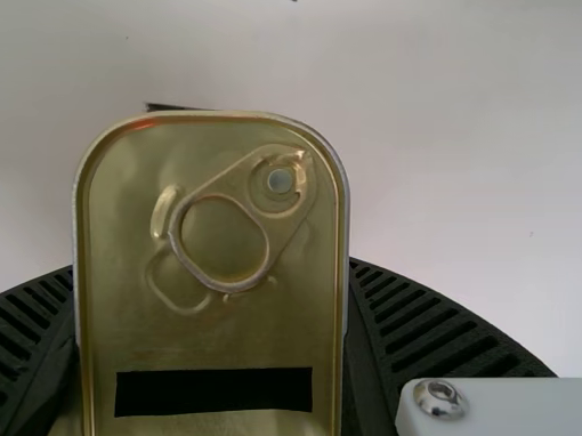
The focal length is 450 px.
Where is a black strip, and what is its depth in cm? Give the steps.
Position in the image: (215, 393)
Edge pixels: (116, 394), (312, 388)
Apparent size = sqrt((312 - 116)^2 + (394 - 388)^2) = 196 px
Actual size ≈ 4.1 cm
Distance = focal length * actual size / apparent size = 450 * 4.1 / 196 = 9.4 cm
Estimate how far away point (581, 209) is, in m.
0.234
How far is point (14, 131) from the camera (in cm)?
18.0
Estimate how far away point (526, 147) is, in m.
0.225
